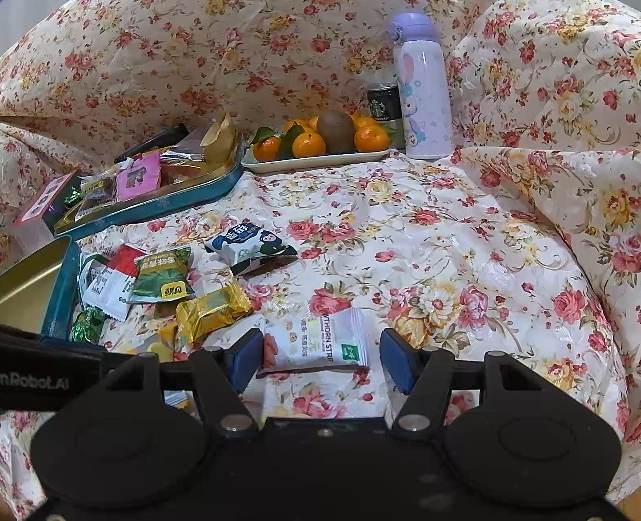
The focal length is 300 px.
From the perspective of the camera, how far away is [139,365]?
0.240 feet

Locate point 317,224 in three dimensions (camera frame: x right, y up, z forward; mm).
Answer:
(-2, 30, 258)

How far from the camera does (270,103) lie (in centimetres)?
41.3

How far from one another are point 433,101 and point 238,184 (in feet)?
0.80

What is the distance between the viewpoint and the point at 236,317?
18.4 cm

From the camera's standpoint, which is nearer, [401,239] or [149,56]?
[401,239]

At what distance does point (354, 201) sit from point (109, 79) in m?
0.42

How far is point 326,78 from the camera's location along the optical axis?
380 millimetres

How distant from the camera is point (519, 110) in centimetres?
22.1

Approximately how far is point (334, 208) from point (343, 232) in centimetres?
4.3

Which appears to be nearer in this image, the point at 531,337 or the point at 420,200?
the point at 531,337

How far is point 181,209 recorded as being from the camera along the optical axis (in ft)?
1.04

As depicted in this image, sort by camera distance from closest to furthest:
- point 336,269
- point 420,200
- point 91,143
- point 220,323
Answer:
point 220,323
point 336,269
point 420,200
point 91,143

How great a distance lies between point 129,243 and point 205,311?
7.47 inches

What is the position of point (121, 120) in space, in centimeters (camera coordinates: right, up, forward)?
(-33.5, 23.4, 38.8)

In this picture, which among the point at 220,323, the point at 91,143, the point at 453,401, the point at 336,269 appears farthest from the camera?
the point at 91,143

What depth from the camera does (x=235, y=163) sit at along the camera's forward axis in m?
0.34

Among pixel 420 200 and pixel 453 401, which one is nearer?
pixel 453 401

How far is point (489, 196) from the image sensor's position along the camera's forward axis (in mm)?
252

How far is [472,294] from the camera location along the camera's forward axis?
16.2cm

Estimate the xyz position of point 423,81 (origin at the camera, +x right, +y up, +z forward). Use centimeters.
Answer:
(11.8, 20.6, 28.9)

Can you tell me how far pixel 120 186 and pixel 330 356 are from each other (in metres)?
0.34

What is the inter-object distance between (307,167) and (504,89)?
24.9 centimetres
